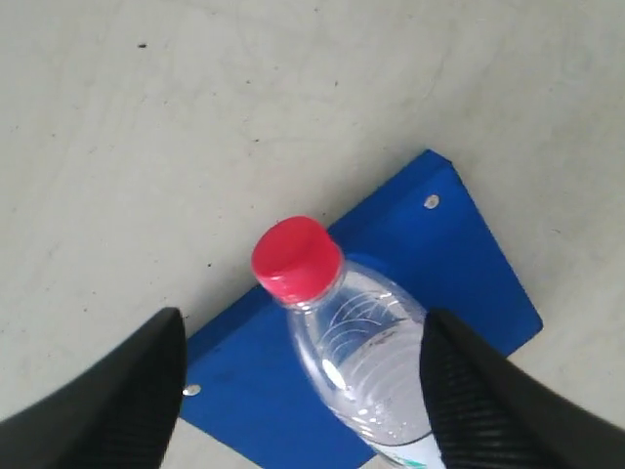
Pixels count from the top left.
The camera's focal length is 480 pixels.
Estimate how far from the lens the blue binder at x=439, y=265 is. In centimetres, please. Return JSON. Answer: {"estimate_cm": 25.8}
Estimate how far from the lens the red cap at x=295, y=256 is. In centimetres, please. Return JSON. Answer: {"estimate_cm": 17.7}
How wide must the gripper open to fit around the red cap at x=295, y=256, in centimetres? Return JSON. Answer: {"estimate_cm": 3.2}
